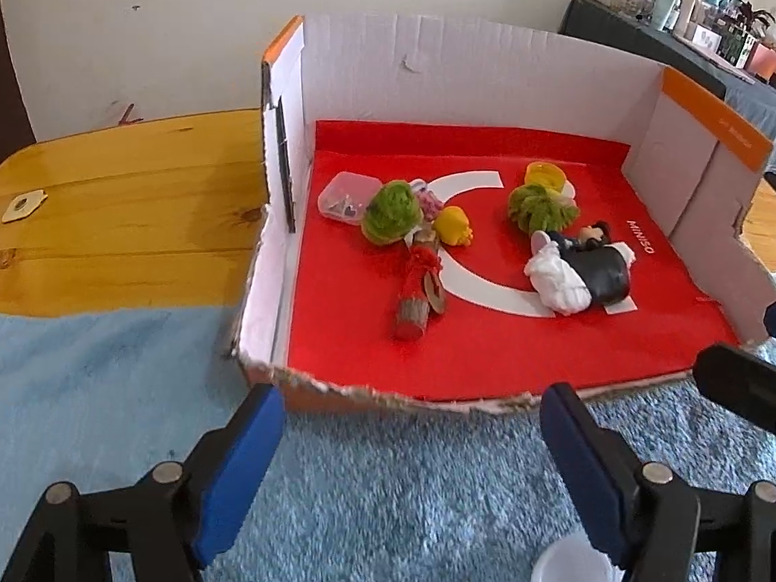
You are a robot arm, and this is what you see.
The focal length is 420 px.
The green yarn ball located at (393, 213) measures 3.5 cm across.
In this image, the depth of the blue rug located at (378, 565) is roughly 13.1 cm.
